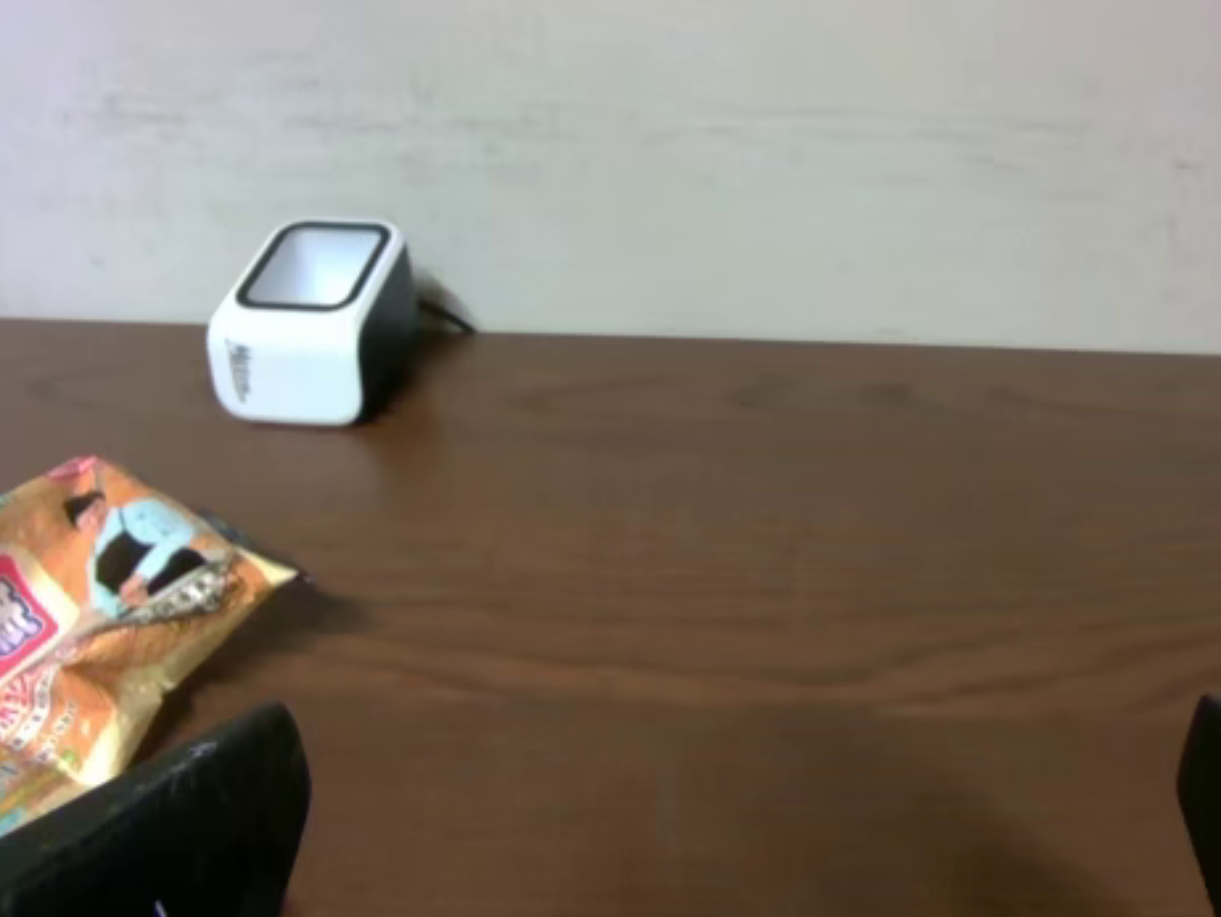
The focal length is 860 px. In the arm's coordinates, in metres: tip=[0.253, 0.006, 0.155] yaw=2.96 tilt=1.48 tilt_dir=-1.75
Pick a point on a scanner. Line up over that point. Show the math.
Scanner: at (307, 323)
Where the gripper would land: below the picture
Error right in the picture ≈ -0.233 m
Error up in the picture ≈ 0.375 m
Picture right, in the arm's axes = (cos(yaw), sin(yaw)) = (cos(2.96), sin(2.96)) = (-0.984, 0.181)
Picture up, in the arm's axes = (-sin(yaw), cos(yaw)) = (-0.181, -0.984)
Move = error right * picture right + error up * picture up = -0.233 * (-0.984, 0.181) + 0.375 * (-0.181, -0.984) = (0.161, -0.411) m
Target = tip + move = (0.253, 0.006) + (0.161, -0.411) = (0.414, -0.405) m
Distance to move = sqrt(0.161^2 + (-0.411)^2) = 0.441 m
Lined up before moving (within 0.02 m)? 0.441 >= 0.02, so no
